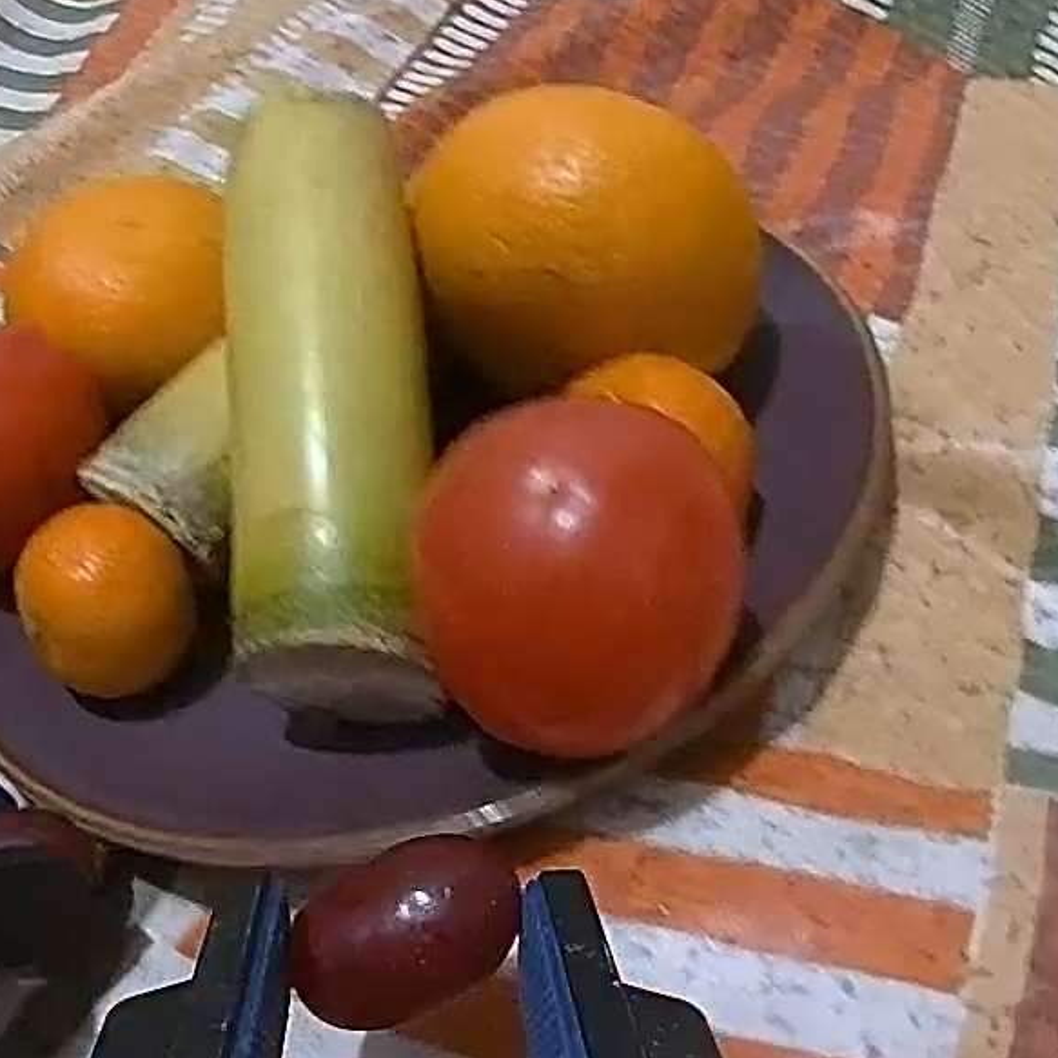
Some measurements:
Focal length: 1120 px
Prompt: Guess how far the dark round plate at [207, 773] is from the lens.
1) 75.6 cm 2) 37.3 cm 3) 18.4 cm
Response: 3)

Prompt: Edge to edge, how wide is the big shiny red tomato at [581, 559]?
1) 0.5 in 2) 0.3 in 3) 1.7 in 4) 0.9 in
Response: 3)

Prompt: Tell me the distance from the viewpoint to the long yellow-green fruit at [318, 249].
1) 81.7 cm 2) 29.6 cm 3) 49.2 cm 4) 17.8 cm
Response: 4)

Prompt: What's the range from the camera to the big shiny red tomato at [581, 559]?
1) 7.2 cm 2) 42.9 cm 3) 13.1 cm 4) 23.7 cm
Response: 3)

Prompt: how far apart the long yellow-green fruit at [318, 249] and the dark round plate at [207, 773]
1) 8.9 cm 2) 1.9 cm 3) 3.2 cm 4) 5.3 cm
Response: 1)

